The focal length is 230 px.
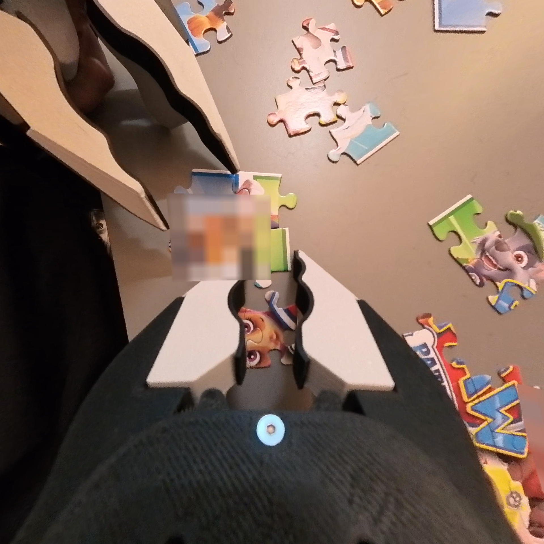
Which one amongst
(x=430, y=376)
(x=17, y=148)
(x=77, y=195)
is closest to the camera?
(x=430, y=376)

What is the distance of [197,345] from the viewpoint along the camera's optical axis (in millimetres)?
73

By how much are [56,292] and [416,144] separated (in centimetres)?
27.2

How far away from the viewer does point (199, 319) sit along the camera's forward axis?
83 millimetres

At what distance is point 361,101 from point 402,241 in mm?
108

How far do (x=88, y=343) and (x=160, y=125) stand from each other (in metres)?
0.164

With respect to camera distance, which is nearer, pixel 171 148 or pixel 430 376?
pixel 430 376

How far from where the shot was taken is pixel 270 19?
17.4 centimetres

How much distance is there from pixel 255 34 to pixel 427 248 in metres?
0.204

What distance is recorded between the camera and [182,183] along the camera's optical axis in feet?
0.536

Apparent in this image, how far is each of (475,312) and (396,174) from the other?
10.9 cm

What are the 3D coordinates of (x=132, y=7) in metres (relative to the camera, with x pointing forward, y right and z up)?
(0.105, -0.064, 0.122)

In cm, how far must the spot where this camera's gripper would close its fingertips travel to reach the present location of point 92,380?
15.4

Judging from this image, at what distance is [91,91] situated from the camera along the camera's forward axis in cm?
14.5

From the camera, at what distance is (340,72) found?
0.558 ft

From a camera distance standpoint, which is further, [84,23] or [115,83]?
[115,83]

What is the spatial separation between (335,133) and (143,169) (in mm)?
142

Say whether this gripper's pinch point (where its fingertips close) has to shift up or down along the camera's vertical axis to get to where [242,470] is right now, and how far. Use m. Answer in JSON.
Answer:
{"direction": "down", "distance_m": 0.053}

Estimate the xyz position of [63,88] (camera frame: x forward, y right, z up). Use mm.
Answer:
(98, -89, 78)

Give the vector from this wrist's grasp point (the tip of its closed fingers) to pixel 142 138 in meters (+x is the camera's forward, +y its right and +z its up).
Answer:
(0.014, -0.095, 0.083)

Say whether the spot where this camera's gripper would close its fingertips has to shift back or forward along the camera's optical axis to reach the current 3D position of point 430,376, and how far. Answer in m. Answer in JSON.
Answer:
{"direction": "back", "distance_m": 0.088}

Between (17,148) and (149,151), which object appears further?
(17,148)

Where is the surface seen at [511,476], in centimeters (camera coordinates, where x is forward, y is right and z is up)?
(14.4, 15.1, -12.9)

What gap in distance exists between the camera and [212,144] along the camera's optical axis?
0.454 ft

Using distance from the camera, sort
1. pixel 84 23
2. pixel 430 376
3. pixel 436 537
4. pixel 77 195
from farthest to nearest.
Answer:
pixel 77 195
pixel 84 23
pixel 430 376
pixel 436 537

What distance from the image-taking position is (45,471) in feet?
0.487

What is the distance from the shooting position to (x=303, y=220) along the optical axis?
16.1 cm
